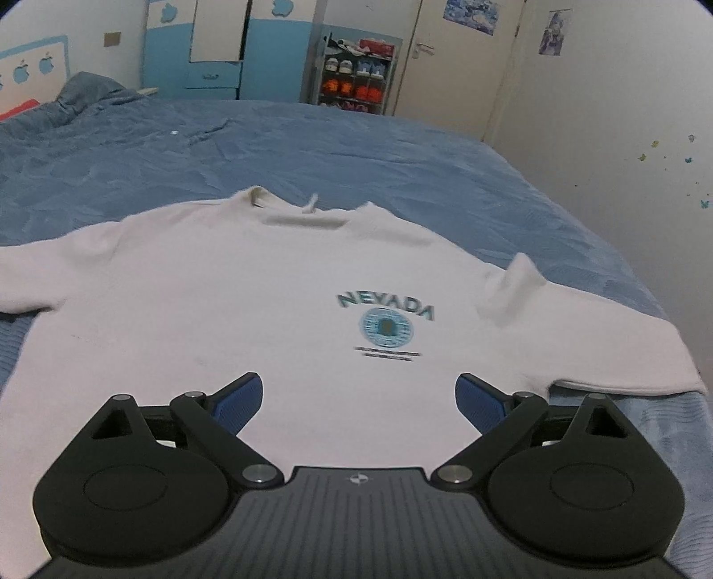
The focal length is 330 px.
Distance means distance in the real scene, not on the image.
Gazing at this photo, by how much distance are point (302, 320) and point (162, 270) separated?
0.520 feet

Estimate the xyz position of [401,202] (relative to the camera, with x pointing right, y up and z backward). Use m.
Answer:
(0.054, 0.149, -0.488)

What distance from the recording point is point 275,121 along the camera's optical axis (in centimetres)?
81.3

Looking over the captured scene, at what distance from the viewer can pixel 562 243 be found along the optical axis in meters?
0.488

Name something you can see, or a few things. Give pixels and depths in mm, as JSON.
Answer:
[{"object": "white sweatshirt", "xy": [250, 311], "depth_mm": 271}, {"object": "cream door", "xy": [445, 62], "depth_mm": 2098}, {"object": "blue textured bedspread", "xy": [356, 147], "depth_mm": 703}, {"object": "shoe rack", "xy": [356, 74], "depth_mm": 2014}, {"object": "blue-and-white wardrobe", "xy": [214, 48], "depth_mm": 1517}]

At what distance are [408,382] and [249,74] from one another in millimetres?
2217

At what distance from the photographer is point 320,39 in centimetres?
186.2

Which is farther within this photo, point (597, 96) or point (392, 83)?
point (392, 83)

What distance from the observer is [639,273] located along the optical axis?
1.085m

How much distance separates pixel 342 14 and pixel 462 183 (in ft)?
7.578

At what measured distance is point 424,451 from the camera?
0.202 metres

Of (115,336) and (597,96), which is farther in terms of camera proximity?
(597,96)

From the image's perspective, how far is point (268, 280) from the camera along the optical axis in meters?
0.307

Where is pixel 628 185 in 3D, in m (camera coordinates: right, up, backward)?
(1.247, 0.549, -1.152)

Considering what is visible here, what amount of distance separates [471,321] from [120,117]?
1.167 m

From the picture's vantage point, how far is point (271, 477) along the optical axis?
5.6cm

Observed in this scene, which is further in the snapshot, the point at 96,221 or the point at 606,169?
the point at 606,169

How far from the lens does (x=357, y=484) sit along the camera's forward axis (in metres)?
0.055
